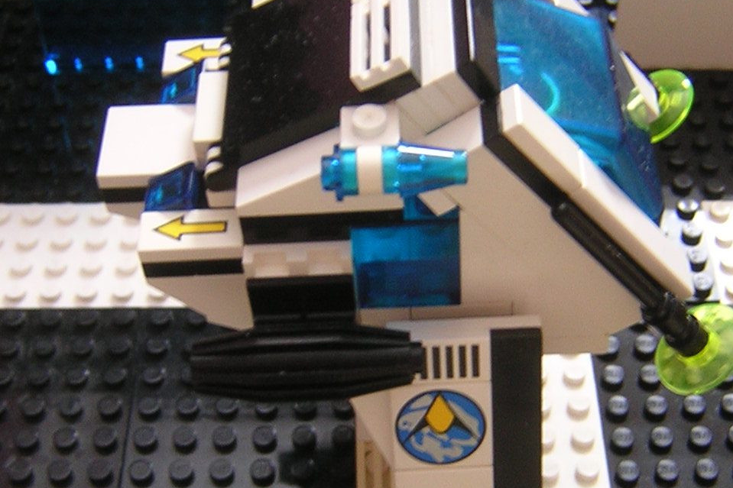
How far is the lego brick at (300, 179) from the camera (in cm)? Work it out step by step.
Endpoints: (236, 209), (401, 199)
Actual size ~ 2.4 cm
Size in the image = sqrt((401 - 236)**2 + (209 - 199)**2) = 165 px
Focal length ~ 1270 px
Distance = focal length * actual size / size in the image = 1270 * 2.4 / 165 = 18.5 cm
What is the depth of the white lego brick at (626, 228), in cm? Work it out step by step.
Endpoints: (580, 179), (693, 288)
Actual size ~ 2.5 cm
Size in the image = sqrt((693 - 580)**2 + (288 - 179)**2) = 157 px
Distance = focal length * actual size / size in the image = 1270 * 2.5 / 157 = 20.2 cm
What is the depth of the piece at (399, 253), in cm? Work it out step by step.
Endpoints: (406, 198), (406, 307)
Actual size ~ 1.7 cm
Size in the image = 307 - 198 = 109 px
Distance = focal length * actual size / size in the image = 1270 * 1.7 / 109 = 19.8 cm
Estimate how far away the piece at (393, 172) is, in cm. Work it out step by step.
Endpoints: (320, 173), (467, 168)
Actual size ~ 2.0 cm
Size in the image = sqrt((467 - 320)**2 + (173 - 168)**2) = 147 px
Distance = focal length * actual size / size in the image = 1270 * 2.0 / 147 = 17.3 cm
